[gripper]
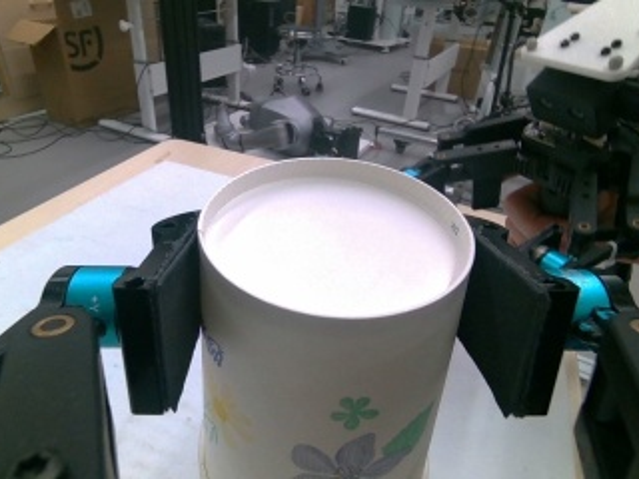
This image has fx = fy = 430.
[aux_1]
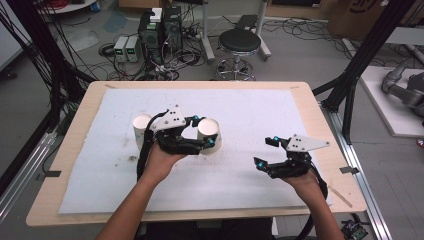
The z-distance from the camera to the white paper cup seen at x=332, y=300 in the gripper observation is 0.08 metres.
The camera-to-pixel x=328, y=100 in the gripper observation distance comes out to 2.88 metres.
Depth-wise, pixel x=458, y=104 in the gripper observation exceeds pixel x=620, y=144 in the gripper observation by 2.79 metres.
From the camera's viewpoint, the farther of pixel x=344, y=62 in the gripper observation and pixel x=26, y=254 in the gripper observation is pixel x=344, y=62 in the gripper observation.
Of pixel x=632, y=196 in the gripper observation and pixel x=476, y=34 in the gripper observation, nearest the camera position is pixel x=632, y=196 in the gripper observation.
